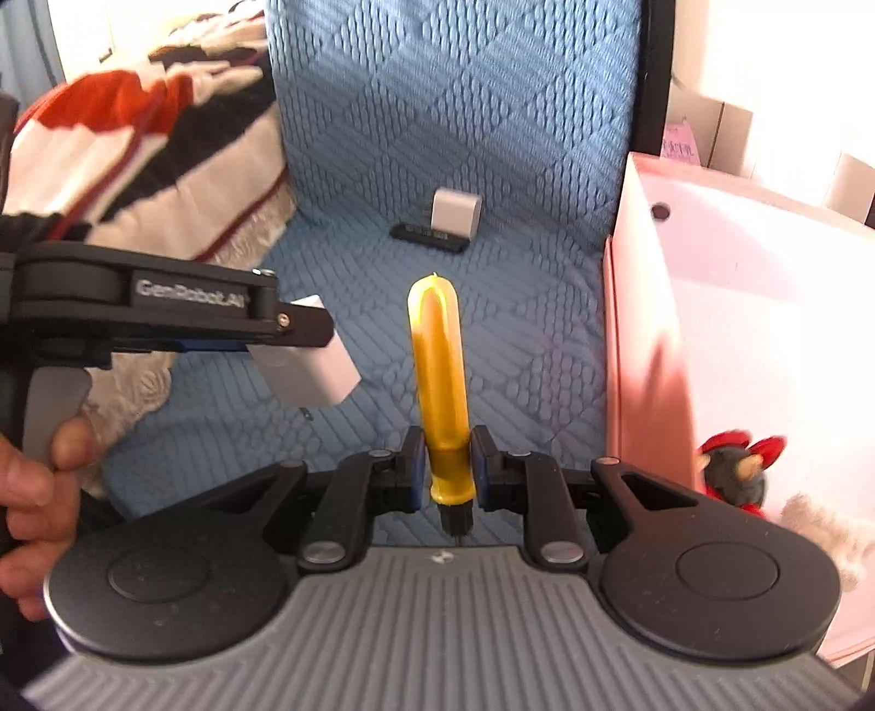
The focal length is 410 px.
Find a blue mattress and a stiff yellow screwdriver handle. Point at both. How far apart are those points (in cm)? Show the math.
Blue mattress: pixel (454, 110), depth ≈ 32.1 cm
Stiff yellow screwdriver handle: pixel (438, 372), depth ≈ 11.5 cm
Offset across the image ≈ 21.3 cm
Depth offset = 32.1 − 11.5 = 20.6 cm
Distance = √(offset across the image² + depth offset²) = √(21.3² + 20.6²) = 29.6 cm
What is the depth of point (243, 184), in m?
0.342
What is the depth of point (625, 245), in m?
0.271
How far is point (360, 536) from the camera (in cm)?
6.1
